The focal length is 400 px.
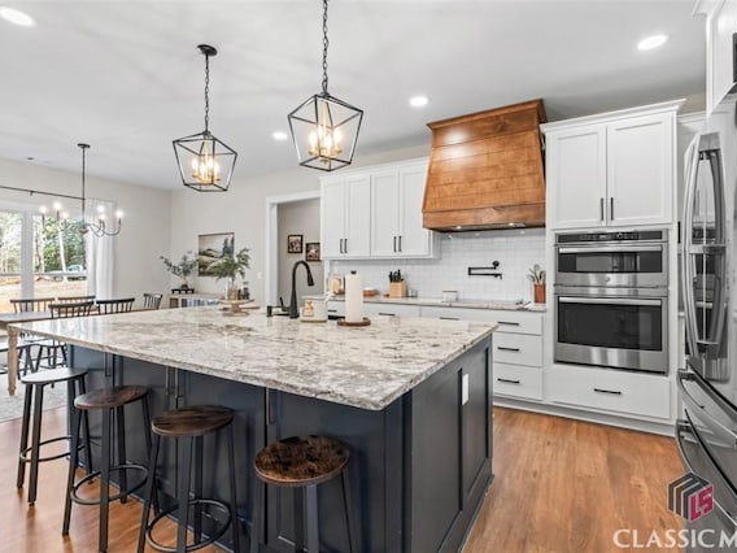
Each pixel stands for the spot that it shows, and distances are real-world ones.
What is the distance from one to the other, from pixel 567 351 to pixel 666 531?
5.20 feet

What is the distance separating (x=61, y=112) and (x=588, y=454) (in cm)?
533

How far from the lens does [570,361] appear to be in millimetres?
3425

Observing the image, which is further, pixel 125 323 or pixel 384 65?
pixel 384 65

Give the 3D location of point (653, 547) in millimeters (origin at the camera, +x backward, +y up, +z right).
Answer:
(-1895, -1252, 1316)

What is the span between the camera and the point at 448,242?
4.60 metres

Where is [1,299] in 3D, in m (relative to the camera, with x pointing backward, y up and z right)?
(-5.40, -0.31, -5.03)

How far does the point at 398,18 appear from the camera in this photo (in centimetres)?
244

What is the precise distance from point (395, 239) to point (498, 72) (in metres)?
1.99

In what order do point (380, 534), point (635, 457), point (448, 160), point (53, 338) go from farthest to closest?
point (448, 160) > point (635, 457) > point (53, 338) > point (380, 534)

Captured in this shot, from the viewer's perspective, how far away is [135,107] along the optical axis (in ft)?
12.1

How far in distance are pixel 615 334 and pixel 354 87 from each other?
9.53 ft

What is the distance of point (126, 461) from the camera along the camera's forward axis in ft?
7.29

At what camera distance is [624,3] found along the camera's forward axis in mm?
2325

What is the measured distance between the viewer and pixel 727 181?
4.55 feet

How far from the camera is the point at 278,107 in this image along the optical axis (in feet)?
12.3

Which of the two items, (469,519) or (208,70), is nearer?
(469,519)

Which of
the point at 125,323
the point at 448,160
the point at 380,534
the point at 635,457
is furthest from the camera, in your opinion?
the point at 448,160

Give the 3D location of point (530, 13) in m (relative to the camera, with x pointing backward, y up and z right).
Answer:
(-2.40, 1.55, 0.95)

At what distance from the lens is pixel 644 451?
114 inches

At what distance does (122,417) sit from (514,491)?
2.25 metres

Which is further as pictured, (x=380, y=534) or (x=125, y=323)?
(x=125, y=323)

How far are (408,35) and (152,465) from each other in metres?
2.80
